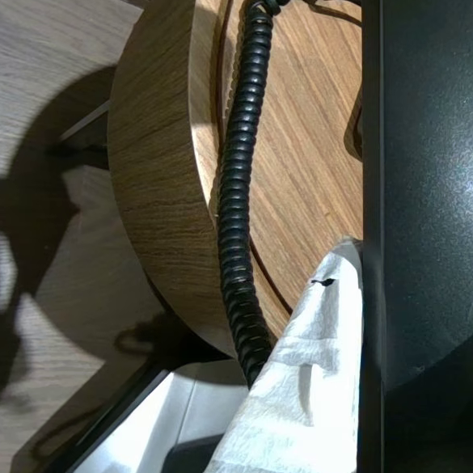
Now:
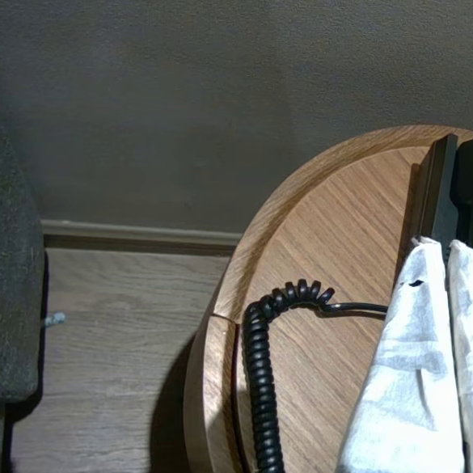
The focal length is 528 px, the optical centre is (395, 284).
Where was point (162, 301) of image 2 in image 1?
[34, 28]
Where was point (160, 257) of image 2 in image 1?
out of view
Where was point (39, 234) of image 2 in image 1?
out of view
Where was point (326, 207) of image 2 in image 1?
out of view
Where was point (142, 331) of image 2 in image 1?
[4, 57]
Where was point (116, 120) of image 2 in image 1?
out of view
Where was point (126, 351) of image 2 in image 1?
out of view
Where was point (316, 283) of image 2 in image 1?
out of view
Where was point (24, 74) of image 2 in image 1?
out of view
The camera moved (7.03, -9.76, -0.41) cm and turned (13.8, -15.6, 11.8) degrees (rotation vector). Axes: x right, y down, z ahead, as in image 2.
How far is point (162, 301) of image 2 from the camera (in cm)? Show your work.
In image 1: (34, 28)
Lens distortion: too large to triangulate
Depth ≈ 85.5 cm
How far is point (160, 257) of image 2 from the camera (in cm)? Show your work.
In image 1: out of view, so can't triangulate
Depth ≈ 86.6 cm
